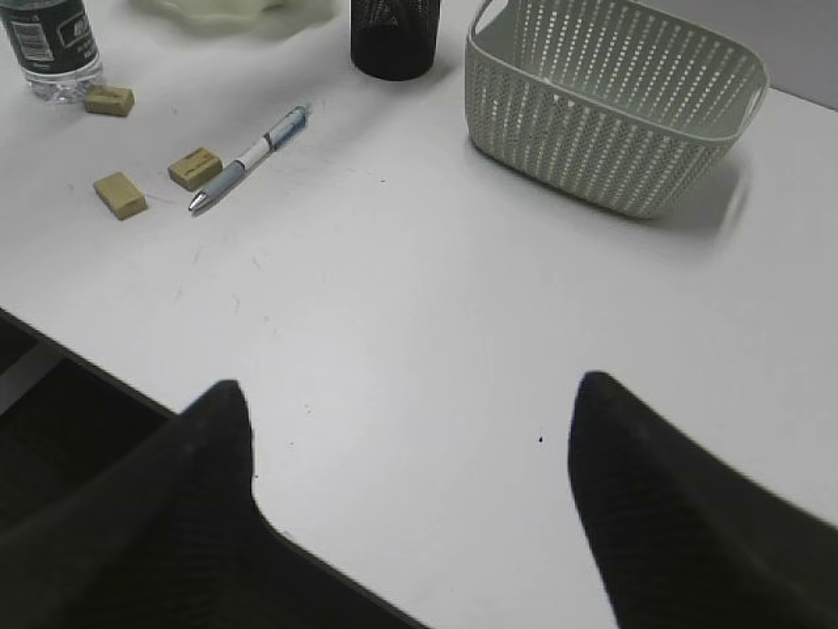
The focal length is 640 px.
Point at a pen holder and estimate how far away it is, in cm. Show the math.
Location: (394, 32)
Edges: (351, 40), (435, 40)
Apparent size = 435 - 351 = 84 px
Physical size ≈ 7.4 cm
Distance from the camera = focal length · physical size / apparent size = 640 · 7.4 / 84 = 56.4 cm
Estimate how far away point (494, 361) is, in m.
0.396
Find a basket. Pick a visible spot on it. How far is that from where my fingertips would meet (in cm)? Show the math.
Where the fingertips would meet: at (415, 425), depth ≈ 12.1 cm
Basket: at (592, 127), depth ≈ 43.6 cm
Ahead = object depth - fingertip depth = 43.6 - 12.1 = 31.5 cm
Right of the fingertips ≈ 11.7 cm
Down from the fingertips ≈ -13.5 cm
Total distance = √(ahead² + right² + down²) = √(31.5² + 11.7² + (-13.5)²) = 36.2 cm
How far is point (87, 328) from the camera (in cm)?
38.6
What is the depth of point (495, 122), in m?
0.481
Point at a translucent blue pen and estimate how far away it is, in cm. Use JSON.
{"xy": [295, 121], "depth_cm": 51.3}
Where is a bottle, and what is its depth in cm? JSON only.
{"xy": [47, 32], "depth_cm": 46.2}
